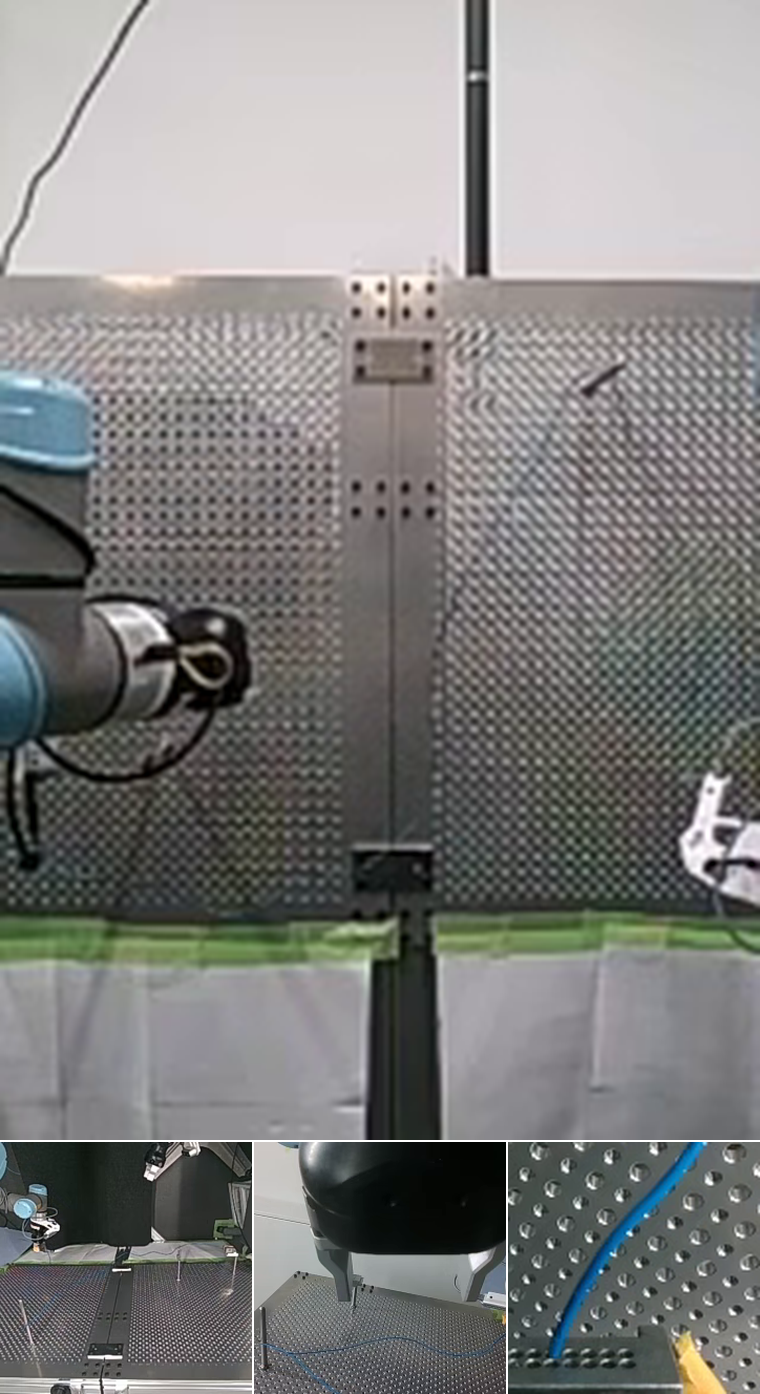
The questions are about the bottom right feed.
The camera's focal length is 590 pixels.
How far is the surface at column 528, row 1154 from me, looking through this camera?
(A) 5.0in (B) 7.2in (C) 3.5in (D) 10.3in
(D) 10.3in
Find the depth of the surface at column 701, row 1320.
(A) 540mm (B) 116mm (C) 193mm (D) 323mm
(D) 323mm
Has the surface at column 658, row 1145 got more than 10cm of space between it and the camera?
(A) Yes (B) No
(A) Yes
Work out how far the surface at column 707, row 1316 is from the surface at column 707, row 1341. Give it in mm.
20mm.
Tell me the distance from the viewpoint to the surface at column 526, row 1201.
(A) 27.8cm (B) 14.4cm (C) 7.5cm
(A) 27.8cm
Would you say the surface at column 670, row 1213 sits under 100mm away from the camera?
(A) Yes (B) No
(B) No
